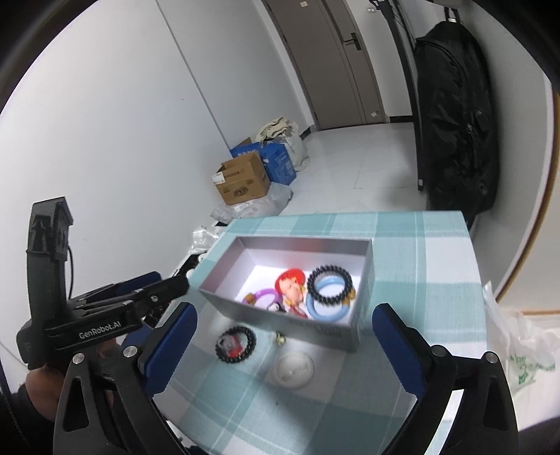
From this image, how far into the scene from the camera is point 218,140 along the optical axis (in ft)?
4.066

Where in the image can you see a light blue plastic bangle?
(327,306)

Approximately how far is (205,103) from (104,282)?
117.9 cm

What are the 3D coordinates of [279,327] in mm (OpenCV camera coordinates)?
(-6, 84, 205)

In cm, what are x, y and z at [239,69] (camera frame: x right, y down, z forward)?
(-37.4, -139.1, 128.6)

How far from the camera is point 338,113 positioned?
6.867 feet

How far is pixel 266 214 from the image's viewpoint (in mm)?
1154

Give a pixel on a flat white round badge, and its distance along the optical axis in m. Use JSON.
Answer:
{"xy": [293, 367], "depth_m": 0.195}

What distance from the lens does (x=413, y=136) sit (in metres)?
1.494

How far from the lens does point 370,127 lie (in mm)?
1947

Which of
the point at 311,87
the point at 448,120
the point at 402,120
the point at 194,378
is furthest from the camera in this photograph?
the point at 311,87

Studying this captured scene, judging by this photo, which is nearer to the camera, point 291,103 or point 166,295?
point 166,295

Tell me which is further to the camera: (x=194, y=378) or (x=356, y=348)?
(x=194, y=378)

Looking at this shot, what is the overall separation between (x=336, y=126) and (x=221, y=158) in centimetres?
161.3

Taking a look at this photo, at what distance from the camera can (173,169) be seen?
3.261 feet

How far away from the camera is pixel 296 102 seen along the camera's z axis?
2096mm

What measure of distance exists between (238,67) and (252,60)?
0.263 metres

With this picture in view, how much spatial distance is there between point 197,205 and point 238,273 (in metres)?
0.998

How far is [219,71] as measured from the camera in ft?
3.705
